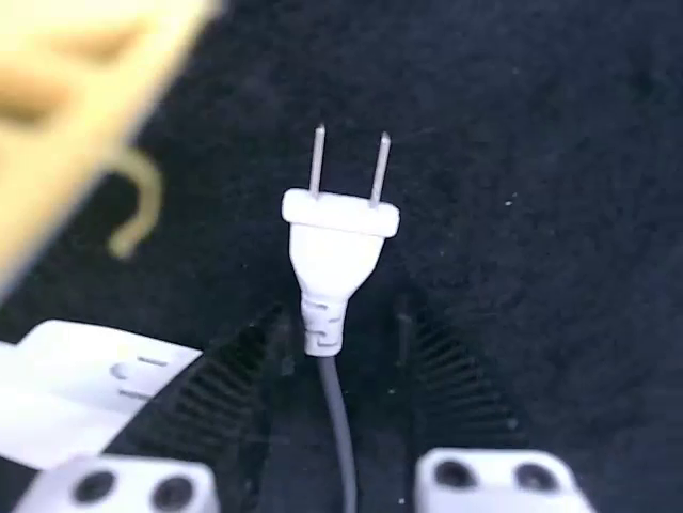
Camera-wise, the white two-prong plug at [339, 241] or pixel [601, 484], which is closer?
the white two-prong plug at [339, 241]

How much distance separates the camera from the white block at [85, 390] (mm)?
108 mm

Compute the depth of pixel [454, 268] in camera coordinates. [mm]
111 mm

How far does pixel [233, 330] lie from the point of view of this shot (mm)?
108 mm

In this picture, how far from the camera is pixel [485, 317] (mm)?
116 mm

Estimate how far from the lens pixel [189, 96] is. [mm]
98 mm

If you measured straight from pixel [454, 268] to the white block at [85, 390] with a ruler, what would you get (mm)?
87 mm

